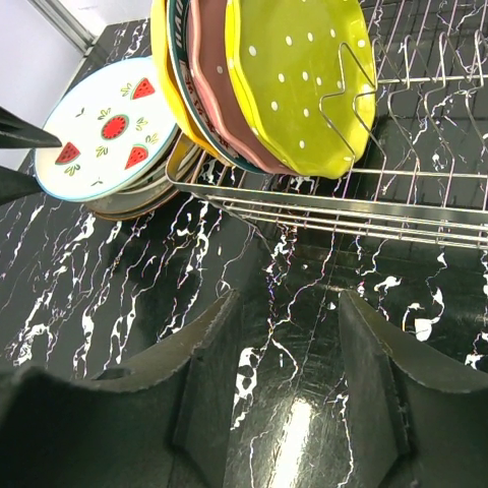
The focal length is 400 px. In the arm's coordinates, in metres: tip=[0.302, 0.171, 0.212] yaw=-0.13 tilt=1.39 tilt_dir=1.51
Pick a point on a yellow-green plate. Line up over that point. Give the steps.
Yellow-green plate: at (283, 43)
Spot straight below the gripper: (388, 387)
Error right in the image: about -0.028 m
Error up in the image: about 0.241 m
Image right, in the arm's axes = (cos(yaw), sin(yaw)) = (cos(-0.13), sin(-0.13)) = (0.992, -0.130)
Image up, in the arm's axes = (-sin(yaw), cos(yaw)) = (0.130, 0.992)
Move = error right * image right + error up * image up = -0.028 * (0.992, -0.130) + 0.241 * (0.130, 0.992) = (0.004, 0.243) m
New position = tip + move = (0.302, 0.171) + (0.004, 0.243) = (0.306, 0.414) m
Length of the move = sqrt(0.004^2 + 0.243^2) = 0.243 m
Lined up already (within 0.02 m)? 0.243 >= 0.02, so no
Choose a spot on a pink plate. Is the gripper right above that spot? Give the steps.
Pink plate: at (205, 25)
Spot straight below the gripper: (388, 387)
Error right in the image: about -0.071 m
Error up in the image: about 0.230 m
Image right, in the arm's axes = (cos(yaw), sin(yaw)) = (cos(-0.13), sin(-0.13)) = (0.992, -0.130)
Image up, in the arm's axes = (-sin(yaw), cos(yaw)) = (0.130, 0.992)
Move = error right * image right + error up * image up = -0.071 * (0.992, -0.130) + 0.230 * (0.130, 0.992) = (-0.041, 0.237) m
New position = tip + move = (0.302, 0.171) + (-0.041, 0.237) = (0.261, 0.408) m
Length of the move = sqrt((-0.041)^2 + 0.237^2) = 0.241 m
Lined up (within 0.02 m)? 0.241 >= 0.02, so no
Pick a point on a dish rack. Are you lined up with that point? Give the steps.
Dish rack: at (479, 160)
Spot straight below the gripper: (388, 387)
Error right in the image: about 0.107 m
Error up in the image: about 0.190 m
Image right, in the arm's axes = (cos(yaw), sin(yaw)) = (cos(-0.13), sin(-0.13)) = (0.992, -0.130)
Image up, in the arm's axes = (-sin(yaw), cos(yaw)) = (0.130, 0.992)
Move = error right * image right + error up * image up = 0.107 * (0.992, -0.130) + 0.190 * (0.130, 0.992) = (0.131, 0.175) m
New position = tip + move = (0.302, 0.171) + (0.131, 0.175) = (0.433, 0.346) m
Length of the move = sqrt(0.131^2 + 0.175^2) = 0.219 m
Lined up (within 0.02 m)? 0.219 >= 0.02, so no
